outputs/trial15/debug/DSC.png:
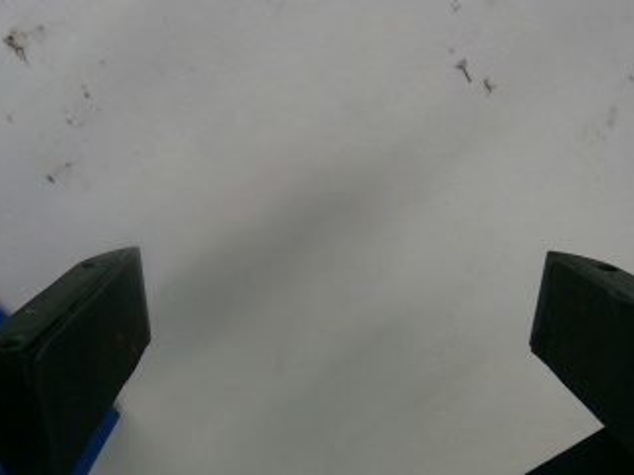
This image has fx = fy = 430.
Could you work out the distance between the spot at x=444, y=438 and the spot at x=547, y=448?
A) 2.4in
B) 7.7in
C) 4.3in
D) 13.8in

A

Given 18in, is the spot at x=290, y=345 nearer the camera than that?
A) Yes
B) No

A

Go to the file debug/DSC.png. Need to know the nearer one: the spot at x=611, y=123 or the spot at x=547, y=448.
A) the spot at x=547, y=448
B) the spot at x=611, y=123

B

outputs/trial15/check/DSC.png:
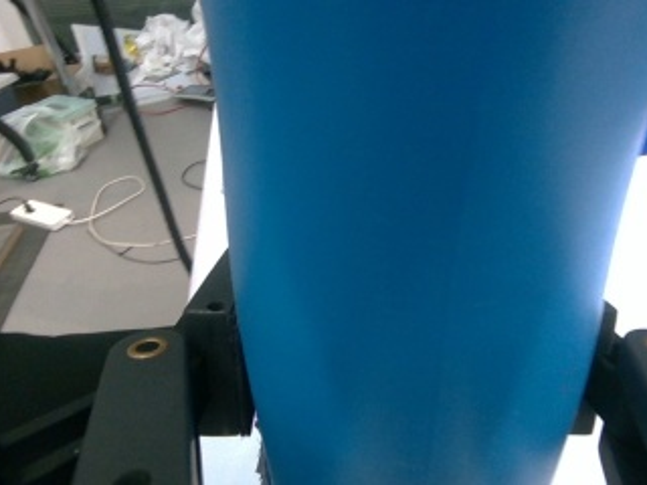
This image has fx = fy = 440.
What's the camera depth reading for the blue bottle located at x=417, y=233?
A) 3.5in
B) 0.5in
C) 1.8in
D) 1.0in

C

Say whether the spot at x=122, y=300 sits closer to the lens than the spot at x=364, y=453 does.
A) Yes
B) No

B

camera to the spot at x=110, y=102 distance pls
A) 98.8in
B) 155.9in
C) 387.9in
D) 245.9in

A

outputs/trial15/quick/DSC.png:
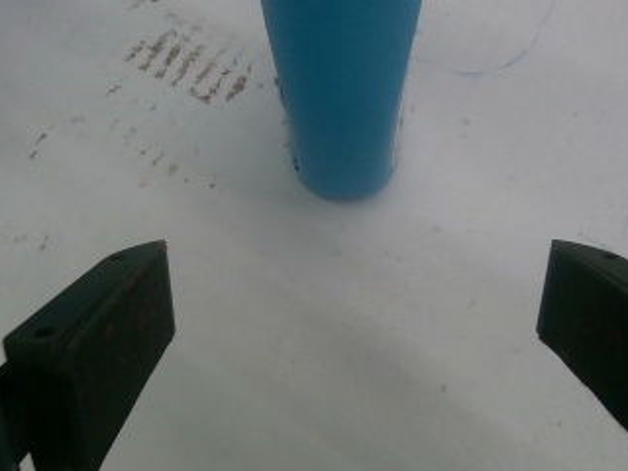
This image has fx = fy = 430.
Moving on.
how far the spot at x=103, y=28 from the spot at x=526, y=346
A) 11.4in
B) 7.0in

A

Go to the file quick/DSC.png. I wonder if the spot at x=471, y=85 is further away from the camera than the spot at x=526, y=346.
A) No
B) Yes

B

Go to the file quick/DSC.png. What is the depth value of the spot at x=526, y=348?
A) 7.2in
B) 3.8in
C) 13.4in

A

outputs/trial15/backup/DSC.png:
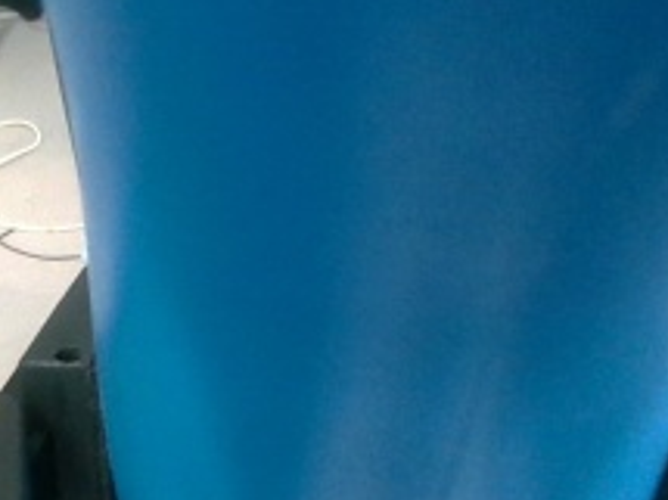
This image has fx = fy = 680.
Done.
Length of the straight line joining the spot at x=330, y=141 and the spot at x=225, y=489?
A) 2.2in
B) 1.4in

B

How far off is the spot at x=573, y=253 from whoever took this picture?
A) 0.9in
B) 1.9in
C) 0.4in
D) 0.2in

B

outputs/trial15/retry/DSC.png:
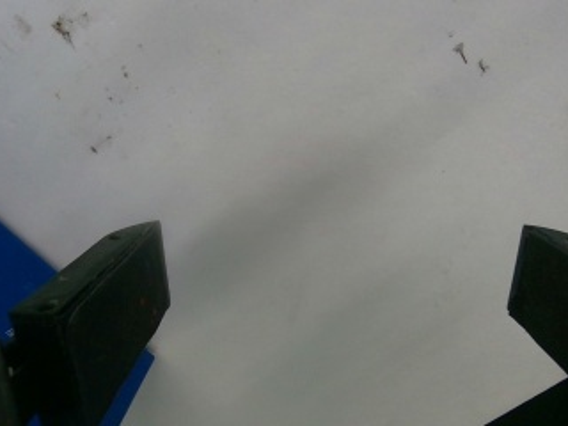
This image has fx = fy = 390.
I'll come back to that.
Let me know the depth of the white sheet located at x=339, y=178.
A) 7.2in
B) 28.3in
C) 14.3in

A

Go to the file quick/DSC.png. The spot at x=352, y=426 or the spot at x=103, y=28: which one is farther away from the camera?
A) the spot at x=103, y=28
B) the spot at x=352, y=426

A

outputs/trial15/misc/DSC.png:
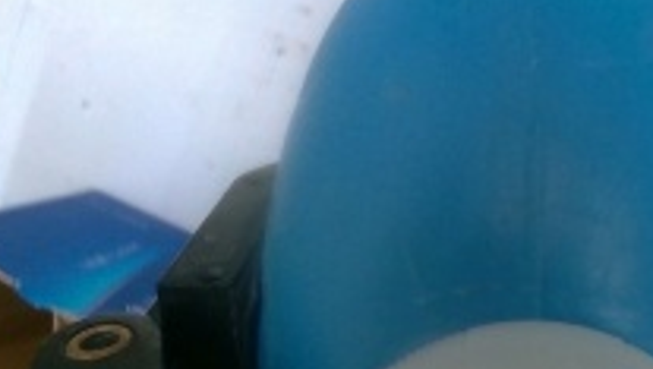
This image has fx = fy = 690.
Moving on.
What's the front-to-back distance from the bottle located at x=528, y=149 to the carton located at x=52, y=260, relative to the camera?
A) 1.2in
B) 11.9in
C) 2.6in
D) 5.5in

B

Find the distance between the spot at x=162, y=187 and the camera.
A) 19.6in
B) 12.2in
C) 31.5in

A

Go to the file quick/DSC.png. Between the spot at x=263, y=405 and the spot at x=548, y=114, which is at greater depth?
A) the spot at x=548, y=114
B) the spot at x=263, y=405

A

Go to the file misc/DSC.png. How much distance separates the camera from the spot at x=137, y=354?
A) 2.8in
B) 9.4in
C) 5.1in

A

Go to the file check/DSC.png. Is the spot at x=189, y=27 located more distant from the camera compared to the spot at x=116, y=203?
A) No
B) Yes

B

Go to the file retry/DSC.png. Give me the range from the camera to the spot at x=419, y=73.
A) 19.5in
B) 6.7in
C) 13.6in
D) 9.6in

B

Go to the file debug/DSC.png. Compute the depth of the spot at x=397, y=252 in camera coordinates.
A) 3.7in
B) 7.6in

B

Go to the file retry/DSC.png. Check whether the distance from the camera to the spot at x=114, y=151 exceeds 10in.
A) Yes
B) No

B

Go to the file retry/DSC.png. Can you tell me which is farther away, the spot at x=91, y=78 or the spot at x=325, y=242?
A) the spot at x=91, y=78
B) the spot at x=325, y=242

B

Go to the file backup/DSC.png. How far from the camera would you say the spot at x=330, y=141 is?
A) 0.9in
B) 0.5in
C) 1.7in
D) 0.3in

C

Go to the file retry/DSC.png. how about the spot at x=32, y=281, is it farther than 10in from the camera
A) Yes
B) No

B

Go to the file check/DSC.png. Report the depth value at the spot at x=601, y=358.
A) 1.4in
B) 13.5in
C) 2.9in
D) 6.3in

C

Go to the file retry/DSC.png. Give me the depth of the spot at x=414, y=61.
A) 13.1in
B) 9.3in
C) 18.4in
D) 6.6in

D

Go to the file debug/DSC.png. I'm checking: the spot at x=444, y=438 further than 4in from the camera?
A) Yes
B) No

A

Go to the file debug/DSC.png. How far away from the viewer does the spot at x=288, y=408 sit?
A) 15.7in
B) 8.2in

B

